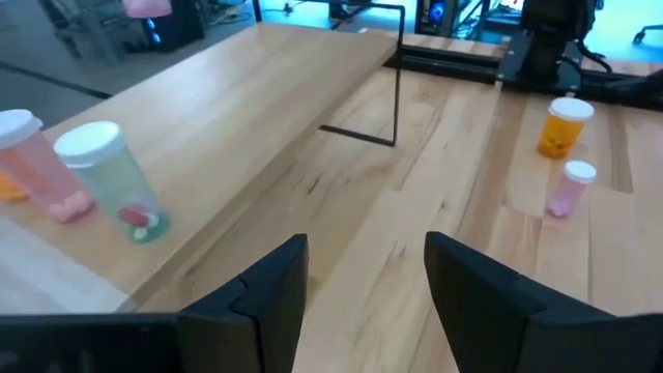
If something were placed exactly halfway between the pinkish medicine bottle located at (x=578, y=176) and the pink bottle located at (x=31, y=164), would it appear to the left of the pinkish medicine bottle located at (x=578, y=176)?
Yes
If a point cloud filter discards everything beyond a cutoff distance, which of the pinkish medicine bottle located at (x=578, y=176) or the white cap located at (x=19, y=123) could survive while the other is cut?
The white cap
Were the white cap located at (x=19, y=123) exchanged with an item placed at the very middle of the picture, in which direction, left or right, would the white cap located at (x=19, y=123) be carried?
Right
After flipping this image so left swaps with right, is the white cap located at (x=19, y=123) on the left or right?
Right
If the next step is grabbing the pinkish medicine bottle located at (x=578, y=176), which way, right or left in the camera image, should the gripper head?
Right
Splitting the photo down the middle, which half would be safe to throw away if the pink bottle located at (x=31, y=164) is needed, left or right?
Right
